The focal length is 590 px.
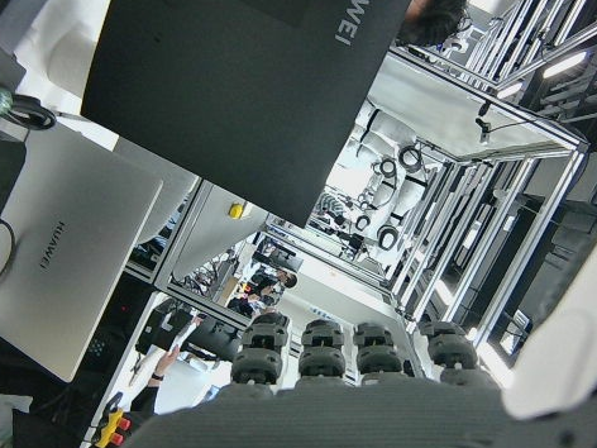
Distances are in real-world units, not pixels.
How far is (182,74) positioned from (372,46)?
0.221m

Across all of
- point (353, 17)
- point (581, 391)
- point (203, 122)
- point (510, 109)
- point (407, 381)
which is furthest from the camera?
point (510, 109)

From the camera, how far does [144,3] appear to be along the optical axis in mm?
675

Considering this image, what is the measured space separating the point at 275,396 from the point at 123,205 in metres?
0.711

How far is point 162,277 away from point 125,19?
162.6cm

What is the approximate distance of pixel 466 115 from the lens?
2553mm

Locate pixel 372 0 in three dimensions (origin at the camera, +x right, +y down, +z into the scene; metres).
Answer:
(0.079, -0.239, 0.620)

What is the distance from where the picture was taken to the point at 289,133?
671 millimetres

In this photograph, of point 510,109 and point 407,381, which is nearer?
point 407,381

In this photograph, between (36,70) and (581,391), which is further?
(36,70)

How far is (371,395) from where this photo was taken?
4.77 inches

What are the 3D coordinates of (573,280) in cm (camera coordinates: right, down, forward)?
(5.0, 1.0, 10.4)

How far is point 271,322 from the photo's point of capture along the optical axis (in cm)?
21.6

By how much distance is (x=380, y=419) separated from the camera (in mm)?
113

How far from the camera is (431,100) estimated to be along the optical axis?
2.632 meters

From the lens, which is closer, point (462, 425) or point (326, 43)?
point (462, 425)

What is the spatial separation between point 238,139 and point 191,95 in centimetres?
7.4

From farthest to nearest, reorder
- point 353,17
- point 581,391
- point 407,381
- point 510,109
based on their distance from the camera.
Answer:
point 510,109
point 353,17
point 407,381
point 581,391

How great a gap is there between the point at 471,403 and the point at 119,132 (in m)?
0.679

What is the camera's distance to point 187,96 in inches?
27.08

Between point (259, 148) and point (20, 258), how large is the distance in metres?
0.419

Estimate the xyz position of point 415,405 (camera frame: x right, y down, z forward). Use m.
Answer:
(0.023, 0.036, 0.117)

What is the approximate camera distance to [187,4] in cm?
66.2
